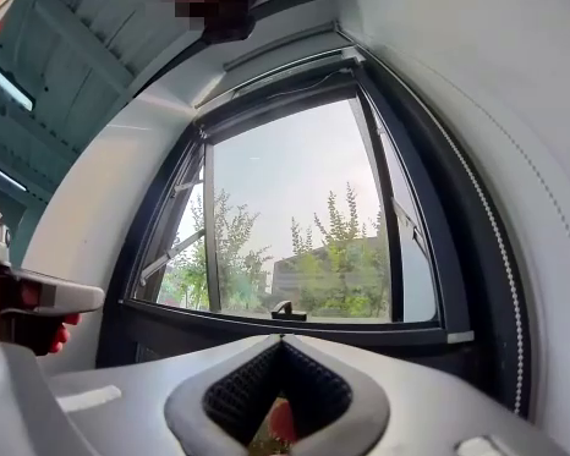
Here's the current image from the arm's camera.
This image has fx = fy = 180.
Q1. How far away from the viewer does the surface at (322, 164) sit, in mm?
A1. 613 millimetres.

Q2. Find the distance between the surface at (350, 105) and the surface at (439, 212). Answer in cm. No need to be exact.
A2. 58 centimetres.

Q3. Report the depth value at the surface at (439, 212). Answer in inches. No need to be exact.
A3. 8 inches.

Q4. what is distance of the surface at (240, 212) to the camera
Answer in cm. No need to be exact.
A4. 70 centimetres.

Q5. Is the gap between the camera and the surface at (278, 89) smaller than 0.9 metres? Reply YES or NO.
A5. YES.

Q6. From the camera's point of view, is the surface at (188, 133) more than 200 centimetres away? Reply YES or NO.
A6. NO.

